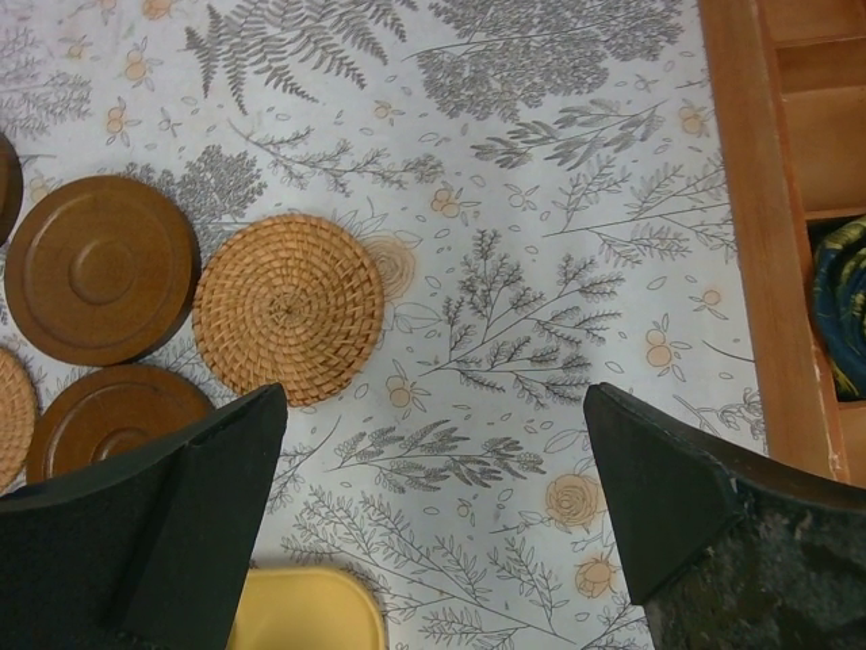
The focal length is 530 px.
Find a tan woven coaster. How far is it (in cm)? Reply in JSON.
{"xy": [290, 301], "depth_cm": 29.1}
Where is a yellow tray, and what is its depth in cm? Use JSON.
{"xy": [305, 608], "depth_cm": 27.2}
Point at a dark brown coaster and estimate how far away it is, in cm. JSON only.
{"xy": [10, 168], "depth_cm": 31.0}
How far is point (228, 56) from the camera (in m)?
0.317
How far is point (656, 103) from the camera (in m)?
0.295
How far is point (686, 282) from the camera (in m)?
0.282
